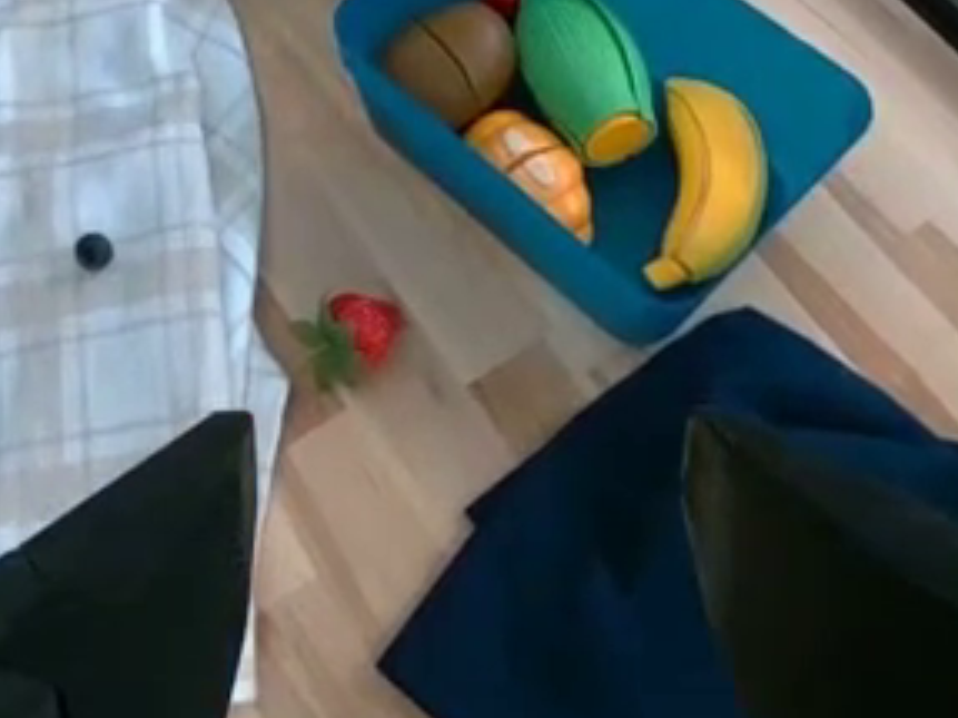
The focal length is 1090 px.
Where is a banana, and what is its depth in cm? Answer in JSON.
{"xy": [712, 178], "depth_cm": 43.6}
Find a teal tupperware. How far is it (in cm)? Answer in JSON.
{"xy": [812, 101], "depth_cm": 43.2}
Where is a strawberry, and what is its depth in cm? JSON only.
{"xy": [358, 335], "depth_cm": 42.1}
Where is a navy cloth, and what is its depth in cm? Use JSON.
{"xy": [615, 586], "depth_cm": 39.6}
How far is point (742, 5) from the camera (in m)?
0.428
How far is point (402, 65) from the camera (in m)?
0.453
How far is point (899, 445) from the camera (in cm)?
39.2
